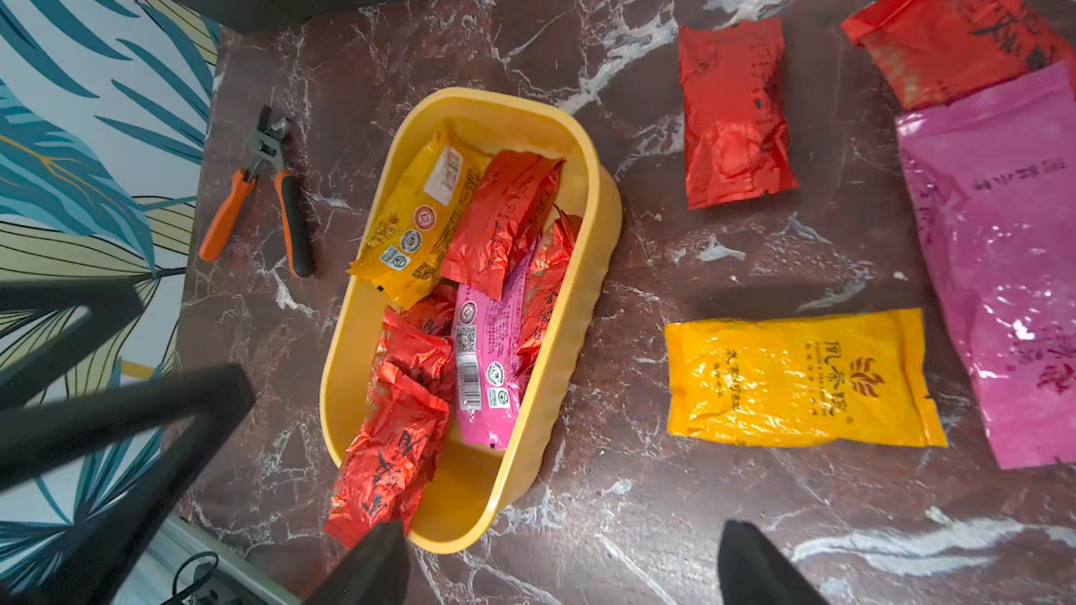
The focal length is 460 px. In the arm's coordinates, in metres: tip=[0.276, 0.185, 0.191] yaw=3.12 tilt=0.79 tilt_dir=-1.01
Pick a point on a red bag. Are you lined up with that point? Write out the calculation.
Red bag: pixel (736, 127)
Spot straight below the gripper: (710, 445)
Error right in the picture ≈ 0.022 m
Error up in the picture ≈ 0.149 m
Picture right, in the arm's axes = (cos(yaw), sin(yaw)) = (cos(3.12), sin(3.12)) = (-1.000, 0.022)
Picture up, in the arm's axes = (-sin(yaw), cos(yaw)) = (-0.022, -1.000)
Move = error right × picture right + error up × picture up = 0.022 × (-1.000, 0.022) + 0.149 × (-0.022, -1.000) = (-0.025, -0.149) m
New position = tip + move = (0.276, 0.185) + (-0.025, -0.149) = (0.251, 0.036) m
Length of the move = √((-0.025)² + (-0.149)²) = 0.151 m
Lined up (within 0.02 m)? 0.151 ≥ 0.02, so no
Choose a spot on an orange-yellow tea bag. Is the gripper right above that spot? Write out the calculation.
Orange-yellow tea bag: pixel (791, 382)
Spot straight below the gripper: (710, 445)
Error right in the picture ≈ 0.038 m
Error up in the picture ≈ 0.030 m
Picture right, in the arm's axes = (cos(yaw), sin(yaw)) = (cos(3.12), sin(3.12)) = (-1.000, 0.022)
Picture up, in the arm's axes = (-sin(yaw), cos(yaw)) = (-0.022, -1.000)
Move = error right × picture right + error up × picture up = 0.038 × (-1.000, 0.022) + 0.030 × (-0.022, -1.000) = (-0.039, -0.029) m
New position = tip + move = (0.276, 0.185) + (-0.039, -0.029) = (0.237, 0.156) m
Length of the move = √((-0.039)² + (-0.029)²) = 0.049 m
Lined up (within 0.02 m)? 0.049 ≥ 0.02, so no
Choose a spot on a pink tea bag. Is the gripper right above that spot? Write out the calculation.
Pink tea bag: pixel (487, 322)
Spot straight below the gripper: (710, 445)
Error right in the picture ≈ -0.130 m
Error up in the picture ≈ 0.061 m
Picture right, in the arm's axes = (cos(yaw), sin(yaw)) = (cos(3.12), sin(3.12)) = (-1.000, 0.022)
Picture up, in the arm's axes = (-sin(yaw), cos(yaw)) = (-0.022, -1.000)
Move = error right × picture right + error up × picture up = -0.130 × (-1.000, 0.022) + 0.061 × (-0.022, -1.000) = (0.129, -0.064) m
New position = tip + move = (0.276, 0.185) + (0.129, -0.064) = (0.405, 0.121) m
Length of the move = √(0.129² + (-0.064)²) = 0.144 m
Lined up (within 0.02 m)? 0.144 ≥ 0.02, so no
